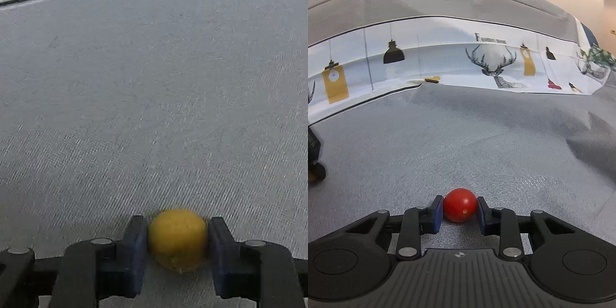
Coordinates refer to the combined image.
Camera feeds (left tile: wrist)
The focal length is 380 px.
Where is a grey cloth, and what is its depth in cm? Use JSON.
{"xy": [191, 110], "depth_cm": 19.3}
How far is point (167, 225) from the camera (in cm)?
14.0
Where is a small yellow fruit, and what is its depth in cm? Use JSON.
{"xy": [178, 238], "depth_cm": 13.7}
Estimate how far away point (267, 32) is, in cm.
21.6
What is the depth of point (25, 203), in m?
0.169
